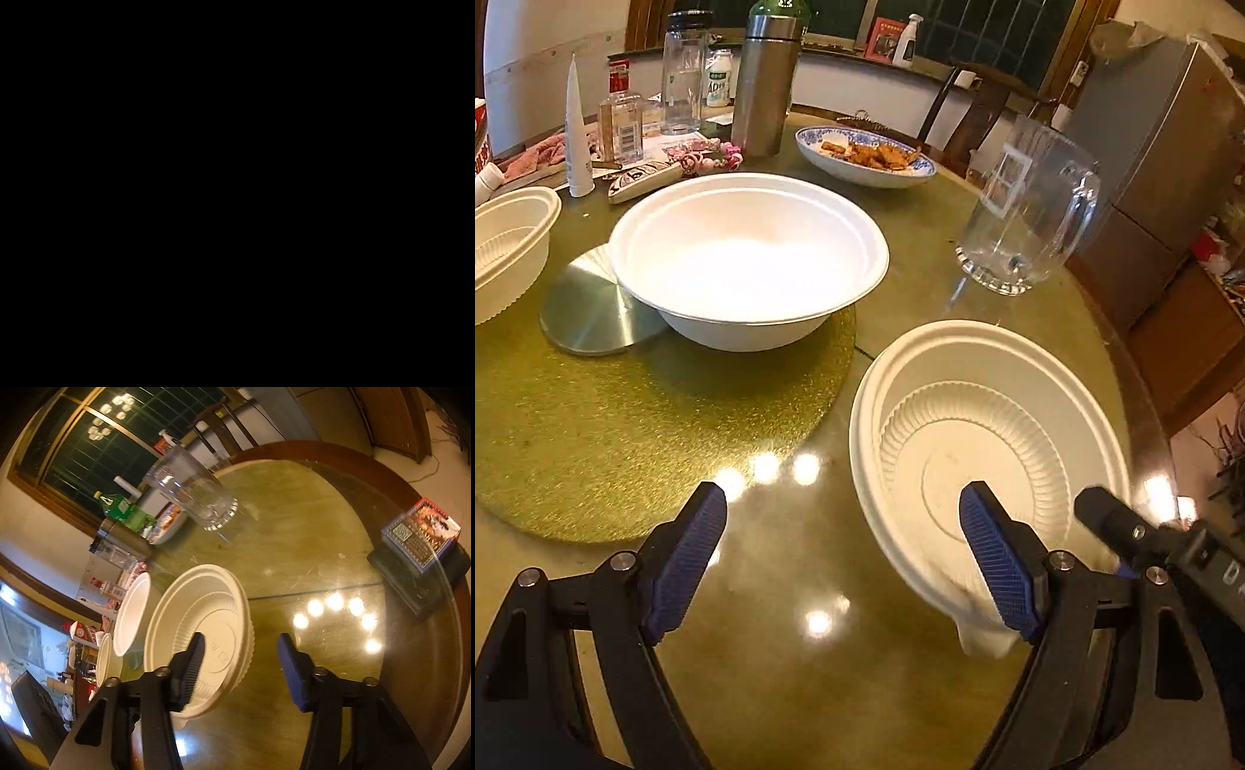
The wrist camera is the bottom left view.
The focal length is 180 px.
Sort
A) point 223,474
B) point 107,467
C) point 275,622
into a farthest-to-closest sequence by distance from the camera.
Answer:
1. point 107,467
2. point 223,474
3. point 275,622

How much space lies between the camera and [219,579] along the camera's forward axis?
0.533 ft

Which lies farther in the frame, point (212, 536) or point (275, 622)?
point (212, 536)

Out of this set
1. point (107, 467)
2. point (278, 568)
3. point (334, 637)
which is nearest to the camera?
point (334, 637)

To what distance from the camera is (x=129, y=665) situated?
326mm

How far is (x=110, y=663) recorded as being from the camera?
303 mm

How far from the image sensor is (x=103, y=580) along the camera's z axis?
1550 mm

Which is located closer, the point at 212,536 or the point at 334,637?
the point at 334,637

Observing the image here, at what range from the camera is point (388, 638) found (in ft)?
0.372

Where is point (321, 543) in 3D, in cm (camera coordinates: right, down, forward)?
(9.6, -5.5, 19.5)

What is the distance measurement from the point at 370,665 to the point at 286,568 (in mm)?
144

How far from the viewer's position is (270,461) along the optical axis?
1.162 feet

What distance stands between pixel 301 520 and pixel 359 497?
0.095 meters

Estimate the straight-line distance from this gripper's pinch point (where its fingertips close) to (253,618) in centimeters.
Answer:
8.5

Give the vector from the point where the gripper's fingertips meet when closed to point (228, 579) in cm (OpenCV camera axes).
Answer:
(-1.1, -4.5, 2.0)

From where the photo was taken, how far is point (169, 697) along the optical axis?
6.5 centimetres

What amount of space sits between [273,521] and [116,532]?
0.434 meters

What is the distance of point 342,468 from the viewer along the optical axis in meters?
0.218

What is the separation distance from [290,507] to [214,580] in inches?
6.70

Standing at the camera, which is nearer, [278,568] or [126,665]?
[278,568]

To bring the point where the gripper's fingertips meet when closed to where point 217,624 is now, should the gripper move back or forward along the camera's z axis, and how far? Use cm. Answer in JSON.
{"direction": "forward", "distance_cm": 7.2}

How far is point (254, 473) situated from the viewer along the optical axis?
36.6cm

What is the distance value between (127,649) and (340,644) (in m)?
0.268

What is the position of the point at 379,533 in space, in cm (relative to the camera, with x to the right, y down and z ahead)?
(15.5, -6.2, 15.1)

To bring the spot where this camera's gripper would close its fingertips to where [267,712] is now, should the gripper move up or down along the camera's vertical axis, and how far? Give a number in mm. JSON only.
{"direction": "down", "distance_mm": 87}

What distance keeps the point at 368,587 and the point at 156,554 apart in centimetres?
51.8

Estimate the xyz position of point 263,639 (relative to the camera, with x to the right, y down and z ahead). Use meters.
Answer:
(0.025, 0.054, 0.192)
